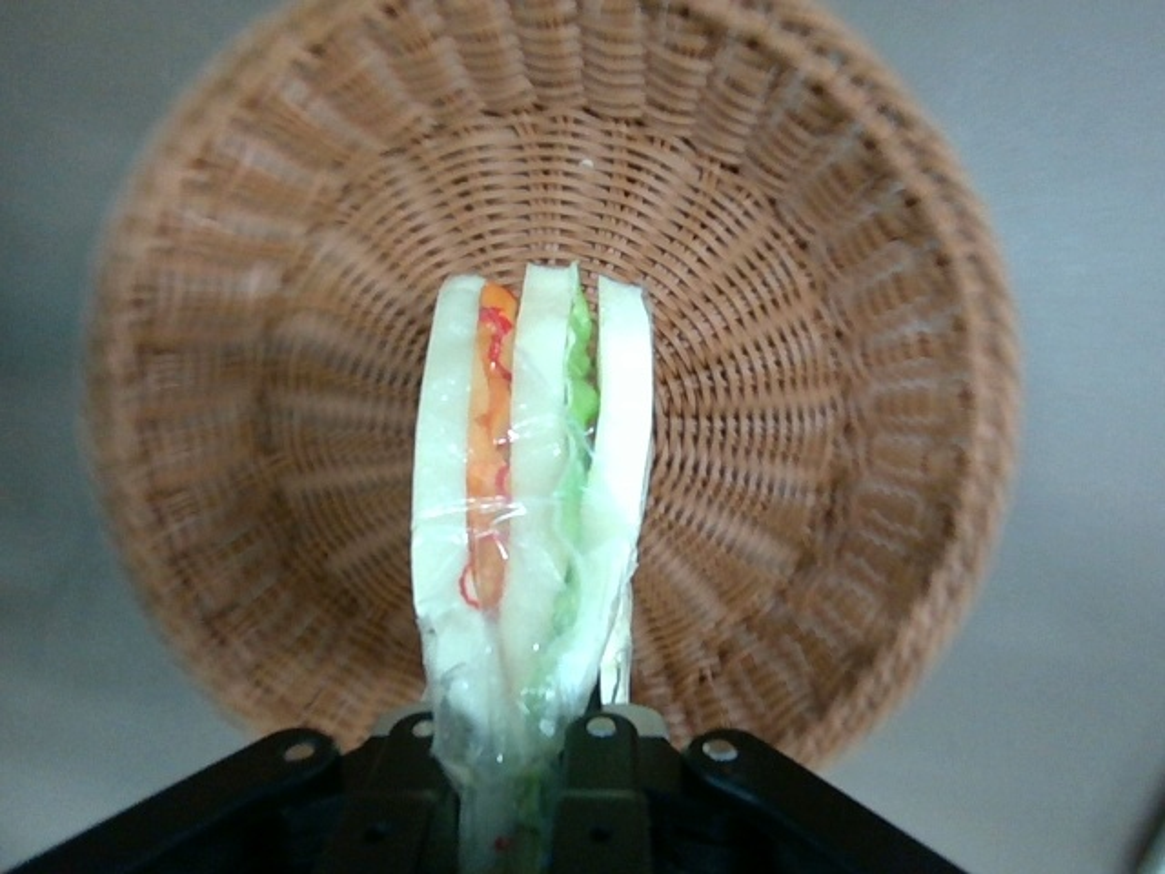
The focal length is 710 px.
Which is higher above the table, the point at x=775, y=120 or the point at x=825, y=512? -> The one that's higher is the point at x=775, y=120.
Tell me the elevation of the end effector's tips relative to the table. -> The tool tip's height over the table is 124 mm.
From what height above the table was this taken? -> The lens's height over the table is 272 mm.
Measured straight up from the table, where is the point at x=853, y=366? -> Relative to the table, the height of the point at x=853, y=366 is 20 mm.
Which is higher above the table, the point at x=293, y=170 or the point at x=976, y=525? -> Of the point at x=293, y=170 and the point at x=976, y=525, the point at x=976, y=525 is higher.
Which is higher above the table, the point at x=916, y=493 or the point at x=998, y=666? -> Of the point at x=916, y=493 and the point at x=998, y=666, the point at x=916, y=493 is higher.
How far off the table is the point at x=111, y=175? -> Relative to the table, the height of the point at x=111, y=175 is 0 mm.
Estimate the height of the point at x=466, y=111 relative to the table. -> The point at x=466, y=111 is 16 mm above the table.
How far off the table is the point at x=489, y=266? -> The point at x=489, y=266 is 16 mm above the table.
